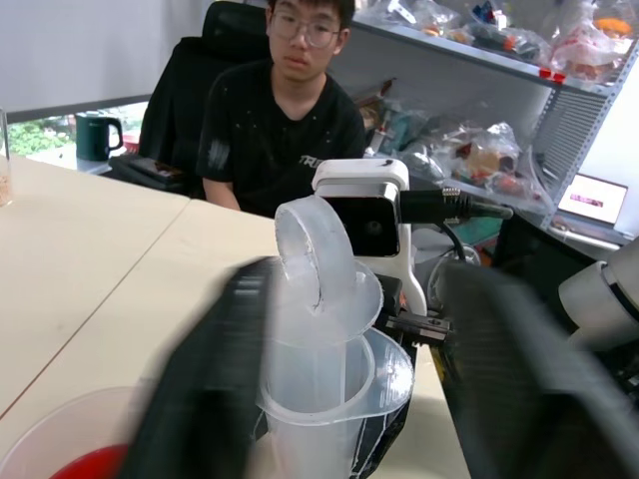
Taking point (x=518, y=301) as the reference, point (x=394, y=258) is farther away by 136 millimetres.
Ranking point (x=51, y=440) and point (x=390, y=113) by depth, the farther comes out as point (x=390, y=113).
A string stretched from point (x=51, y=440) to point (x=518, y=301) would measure 229 millimetres.
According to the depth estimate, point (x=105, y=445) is 224 millimetres from the camera.
